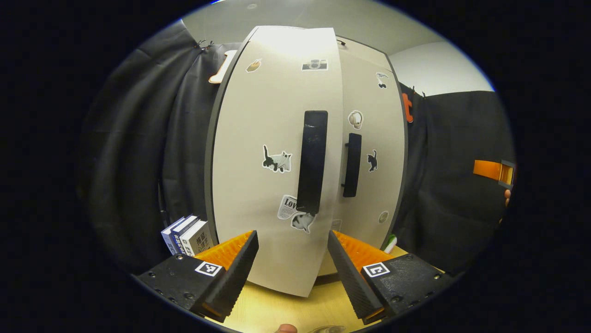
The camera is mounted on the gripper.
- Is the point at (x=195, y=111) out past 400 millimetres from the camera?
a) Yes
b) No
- a
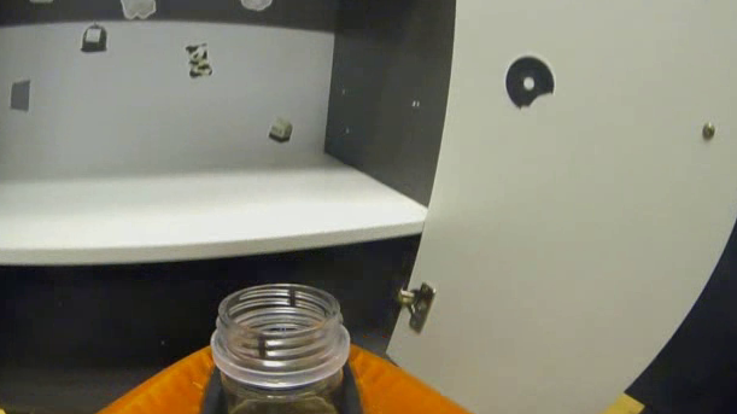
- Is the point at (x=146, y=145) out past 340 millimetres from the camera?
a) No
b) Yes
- b
